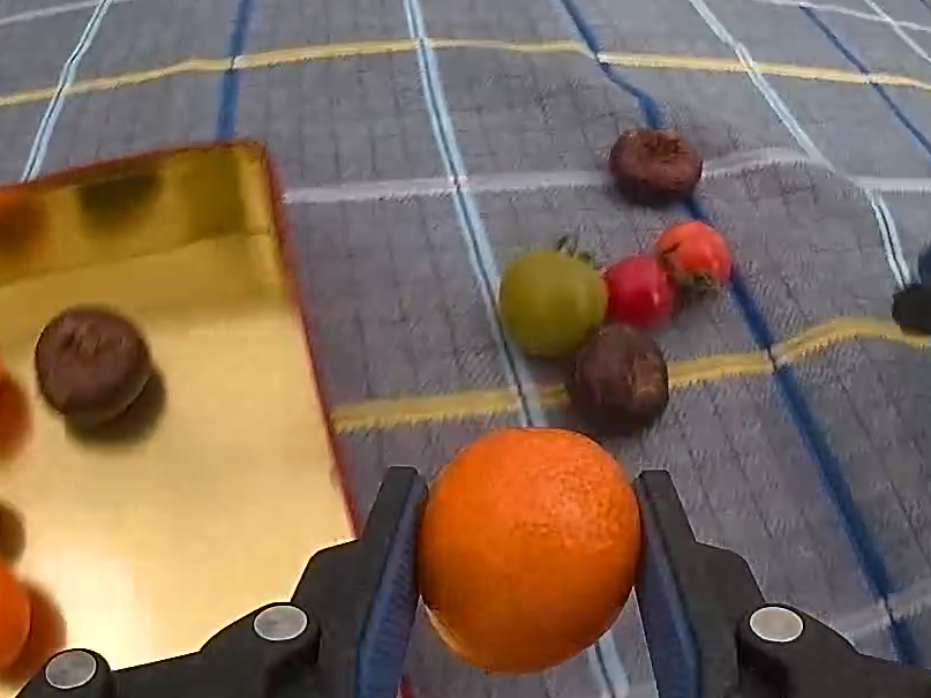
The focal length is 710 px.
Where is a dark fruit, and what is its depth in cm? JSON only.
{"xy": [617, 377], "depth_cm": 22.7}
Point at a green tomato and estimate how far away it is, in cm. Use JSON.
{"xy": [552, 302], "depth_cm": 23.8}
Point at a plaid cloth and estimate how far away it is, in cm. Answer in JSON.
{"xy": [753, 43], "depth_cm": 44.8}
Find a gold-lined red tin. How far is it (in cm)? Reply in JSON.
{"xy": [246, 216], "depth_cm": 26.2}
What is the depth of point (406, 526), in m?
0.10
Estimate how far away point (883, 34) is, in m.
0.51
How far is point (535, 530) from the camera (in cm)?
9.8
